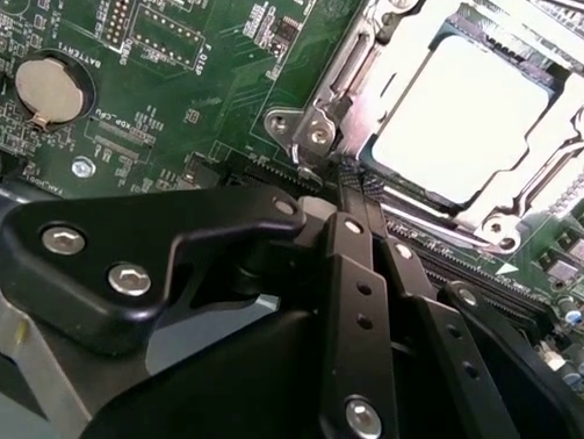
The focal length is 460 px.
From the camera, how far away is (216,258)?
3.95 inches

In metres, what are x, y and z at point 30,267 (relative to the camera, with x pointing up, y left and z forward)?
(-0.007, 0.038, 0.069)

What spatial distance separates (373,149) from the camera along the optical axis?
143 mm

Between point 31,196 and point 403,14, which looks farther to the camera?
point 31,196

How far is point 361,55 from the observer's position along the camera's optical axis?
130 millimetres

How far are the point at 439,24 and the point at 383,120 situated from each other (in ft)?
0.10

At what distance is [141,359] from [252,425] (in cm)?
2.2

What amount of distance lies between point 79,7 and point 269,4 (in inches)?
2.16

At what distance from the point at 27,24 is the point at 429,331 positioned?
140mm

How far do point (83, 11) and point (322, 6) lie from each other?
0.07 metres

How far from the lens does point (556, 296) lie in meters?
0.18

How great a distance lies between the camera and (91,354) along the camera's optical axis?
0.230 ft

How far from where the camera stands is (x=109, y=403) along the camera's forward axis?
6.1cm

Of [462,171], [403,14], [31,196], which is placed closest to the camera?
[403,14]

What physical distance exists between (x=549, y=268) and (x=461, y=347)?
10.0 cm

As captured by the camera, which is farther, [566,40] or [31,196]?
[31,196]

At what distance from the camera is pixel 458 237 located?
0.16 metres

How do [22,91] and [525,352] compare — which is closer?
[525,352]

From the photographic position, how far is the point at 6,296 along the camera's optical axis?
0.240ft

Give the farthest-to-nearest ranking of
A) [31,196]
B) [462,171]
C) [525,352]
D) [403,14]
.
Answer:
[31,196] > [462,171] > [403,14] > [525,352]

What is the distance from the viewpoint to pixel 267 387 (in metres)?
0.07

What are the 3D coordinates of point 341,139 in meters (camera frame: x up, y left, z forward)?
(0.025, -0.016, 0.144)

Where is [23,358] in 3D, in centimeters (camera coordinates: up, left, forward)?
(-2.2, 4.3, 7.4)
